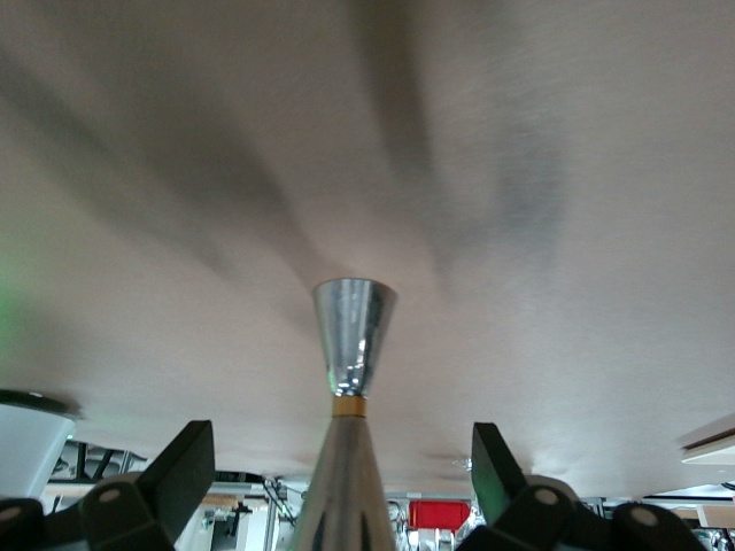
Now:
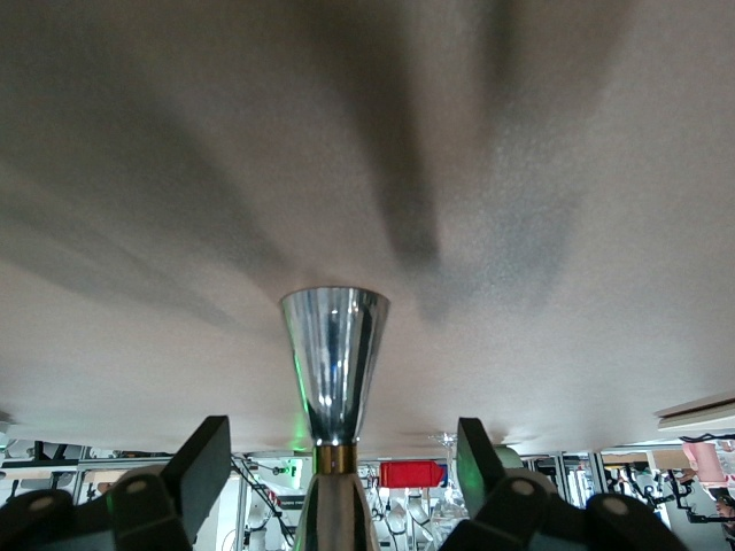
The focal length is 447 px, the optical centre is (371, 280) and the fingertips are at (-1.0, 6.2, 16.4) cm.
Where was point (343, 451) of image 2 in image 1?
[356, 402]
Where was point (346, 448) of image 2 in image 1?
[357, 399]
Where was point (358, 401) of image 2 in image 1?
[368, 358]
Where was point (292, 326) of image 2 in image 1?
[321, 310]
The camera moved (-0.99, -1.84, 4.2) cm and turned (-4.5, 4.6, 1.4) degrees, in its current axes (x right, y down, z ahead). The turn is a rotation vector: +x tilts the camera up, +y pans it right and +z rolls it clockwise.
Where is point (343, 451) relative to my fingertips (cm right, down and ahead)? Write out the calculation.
In image 1: (356, 402)
Lens distortion: small
Corrected for the turn = (356, 402) rotated by (4.5, -4.6, -1.4) degrees = (323, 366)
Disparity in y = 366 - 451 = -85 px
Pixels from centre = 366 - 280 = 86 px
Depth = (focal length * move down - pixels from centre * move ahead) / disparity = (447 * (-1.84) - 86 * 4.2) / (-85) = (-822.48 - 361.2) / (-85) = -1183.68 / (-85) = 13.9 cm
Right of the camera = (x - centre x) * depth / focal length = (343 - 371) * 13.9 / 447 = -0.9 cm
Down from the camera = (y - centre y) * depth / focal length = (451 - 280) * 13.9 / 447 = 5.3 cm
From the fingertips = (right, down, depth) - fingertips = (-0.9, 5.3, 13.9) - (-1.0, 6.2, 16.4) = (0.1, -0.9, -2.5) cm
Between the fingers? maybe
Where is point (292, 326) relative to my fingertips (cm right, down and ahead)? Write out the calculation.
In image 1: (321, 310)
Lens distortion: small
Corrected for the turn = (321, 310) rotated by (4.5, -4.6, -1.4) degrees = (285, 277)
Disparity in y = 277 - 326 = -49 px
Pixels from centre = 277 - 280 = -3 px
Depth = (focal length * move down - pixels from centre * move ahead) / disparity = (447 * (-1.84) - (-3) * 4.2) / (-49) = (-822.48 - (-12.6)) / (-49) = -809.88 / (-49) = 16.5 cm
Right of the camera = (x - centre x) * depth / focal length = (292 - 371) * 16.5 / 447 = -2.9 cm
Down from the camera = (y - centre y) * depth / focal length = (326 - 280) * 16.5 / 447 = 1.7 cm
From the fingertips = (right, down, depth) - fingertips = (-2.9, 1.7, 16.5) - (-1.0, 6.2, 16.4) = (-1.9, -4.5, 0.1) cm
Between the fingers? no
